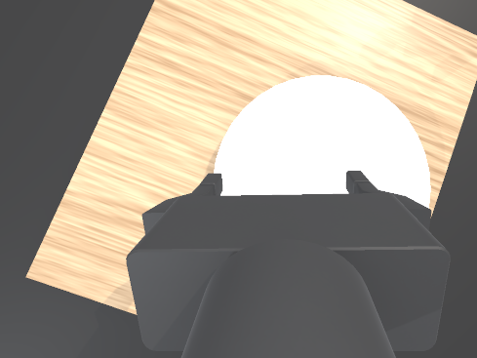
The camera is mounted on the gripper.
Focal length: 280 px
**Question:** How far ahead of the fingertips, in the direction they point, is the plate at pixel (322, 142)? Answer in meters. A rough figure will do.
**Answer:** Approx. 0.09m

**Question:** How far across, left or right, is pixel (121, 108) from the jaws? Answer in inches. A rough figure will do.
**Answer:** Left: 6in

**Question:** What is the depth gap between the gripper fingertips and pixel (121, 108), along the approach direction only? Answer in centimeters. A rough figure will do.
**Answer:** Approx. 8cm

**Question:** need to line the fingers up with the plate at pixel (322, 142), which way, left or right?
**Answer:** Right

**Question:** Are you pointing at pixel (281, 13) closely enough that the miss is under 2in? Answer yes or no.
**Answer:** No

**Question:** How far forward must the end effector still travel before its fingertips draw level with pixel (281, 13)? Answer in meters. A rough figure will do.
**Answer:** Approx. 0.13m

